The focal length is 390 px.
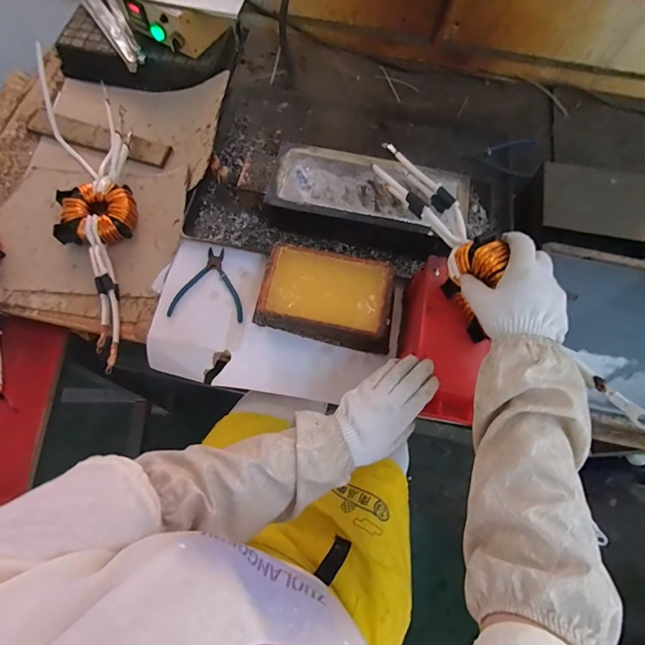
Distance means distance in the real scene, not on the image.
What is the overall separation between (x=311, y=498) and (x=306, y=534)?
13.0 centimetres

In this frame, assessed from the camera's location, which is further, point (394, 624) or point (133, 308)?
point (133, 308)

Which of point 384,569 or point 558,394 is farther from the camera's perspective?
point 384,569

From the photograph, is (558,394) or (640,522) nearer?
(558,394)

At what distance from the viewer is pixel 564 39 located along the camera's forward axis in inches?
33.63

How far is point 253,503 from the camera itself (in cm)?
41.4

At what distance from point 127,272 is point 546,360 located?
26.71 inches

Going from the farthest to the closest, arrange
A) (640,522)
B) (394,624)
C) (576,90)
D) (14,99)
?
(640,522) > (576,90) > (14,99) > (394,624)

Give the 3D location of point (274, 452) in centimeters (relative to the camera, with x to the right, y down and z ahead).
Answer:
(-5.3, 14.3, 42.7)

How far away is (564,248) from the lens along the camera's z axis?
2.153 ft

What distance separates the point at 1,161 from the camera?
77.9 centimetres

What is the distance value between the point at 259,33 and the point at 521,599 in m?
1.149

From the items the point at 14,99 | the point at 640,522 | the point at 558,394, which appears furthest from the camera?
the point at 640,522

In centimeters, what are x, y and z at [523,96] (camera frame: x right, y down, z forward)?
(46.6, -52.3, 90.0)

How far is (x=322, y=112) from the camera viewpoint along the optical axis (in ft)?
2.769

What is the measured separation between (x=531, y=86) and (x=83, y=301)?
1.074 meters

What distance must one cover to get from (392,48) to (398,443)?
3.023 feet

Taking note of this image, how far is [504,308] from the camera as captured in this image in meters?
0.411

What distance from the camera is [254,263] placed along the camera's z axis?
695 mm

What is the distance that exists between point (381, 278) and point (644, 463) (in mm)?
955

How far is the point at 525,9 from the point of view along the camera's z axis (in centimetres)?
81.4

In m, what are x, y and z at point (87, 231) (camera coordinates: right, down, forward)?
(-0.413, -0.159, 0.680)

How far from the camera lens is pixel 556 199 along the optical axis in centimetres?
70.3
